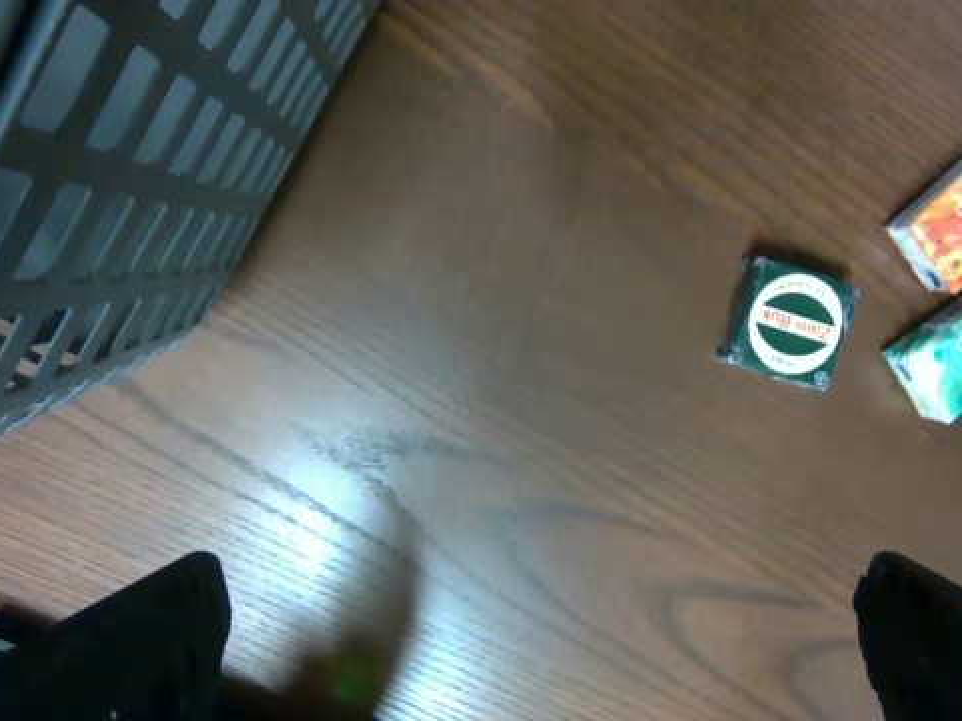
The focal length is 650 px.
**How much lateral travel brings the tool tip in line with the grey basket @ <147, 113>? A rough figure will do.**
left 4 in

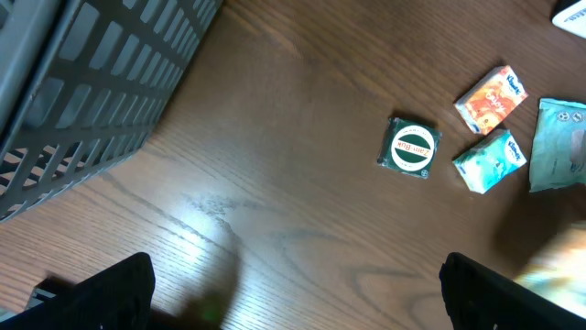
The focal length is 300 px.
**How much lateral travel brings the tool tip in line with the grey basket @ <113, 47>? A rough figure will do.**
left 4 in

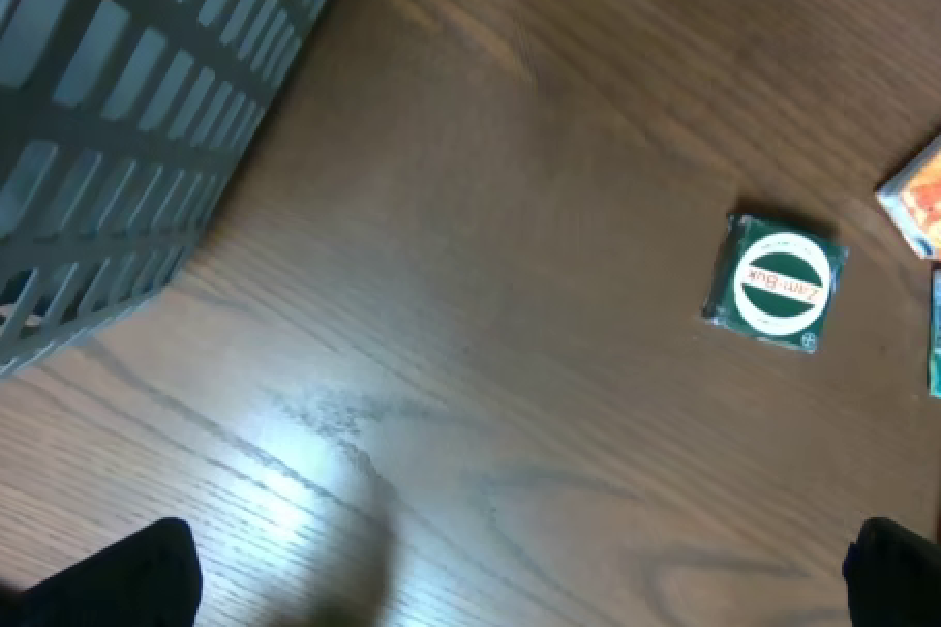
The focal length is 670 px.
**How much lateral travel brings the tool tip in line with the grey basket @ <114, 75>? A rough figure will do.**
left 4 in

